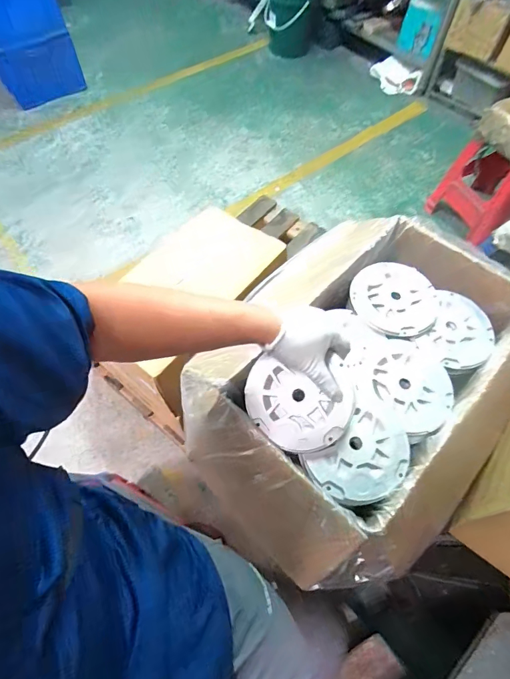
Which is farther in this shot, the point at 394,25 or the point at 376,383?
the point at 394,25

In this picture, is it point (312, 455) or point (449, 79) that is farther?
point (449, 79)

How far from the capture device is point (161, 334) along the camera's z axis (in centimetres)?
39.5

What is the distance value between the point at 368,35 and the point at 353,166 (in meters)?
0.924

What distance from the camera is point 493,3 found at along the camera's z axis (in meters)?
1.605

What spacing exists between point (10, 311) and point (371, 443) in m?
0.421

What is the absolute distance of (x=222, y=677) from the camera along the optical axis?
0.418m

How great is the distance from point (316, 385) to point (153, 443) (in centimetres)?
91.1

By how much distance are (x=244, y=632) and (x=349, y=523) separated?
6.98 inches

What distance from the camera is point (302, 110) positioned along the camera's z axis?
6.631 feet

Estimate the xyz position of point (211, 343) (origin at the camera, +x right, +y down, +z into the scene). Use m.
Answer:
(-0.049, 0.004, 0.419)

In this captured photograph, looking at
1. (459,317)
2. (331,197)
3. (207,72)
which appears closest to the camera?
(459,317)

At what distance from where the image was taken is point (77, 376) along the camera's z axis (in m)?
0.309

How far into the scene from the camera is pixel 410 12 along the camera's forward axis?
6.307 feet

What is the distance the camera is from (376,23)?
2.037 meters

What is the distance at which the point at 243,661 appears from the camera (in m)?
0.432

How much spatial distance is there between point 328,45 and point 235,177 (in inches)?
41.48

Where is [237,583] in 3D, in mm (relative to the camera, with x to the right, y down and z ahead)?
(-21, 295, 455)

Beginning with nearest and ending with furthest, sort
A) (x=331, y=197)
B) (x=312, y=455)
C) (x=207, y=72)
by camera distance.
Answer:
(x=312, y=455), (x=331, y=197), (x=207, y=72)

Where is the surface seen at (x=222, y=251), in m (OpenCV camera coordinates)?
(-0.075, -0.203, 0.873)

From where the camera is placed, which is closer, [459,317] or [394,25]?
[459,317]

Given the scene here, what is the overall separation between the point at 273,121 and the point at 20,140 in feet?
4.571

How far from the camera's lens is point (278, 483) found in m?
0.454
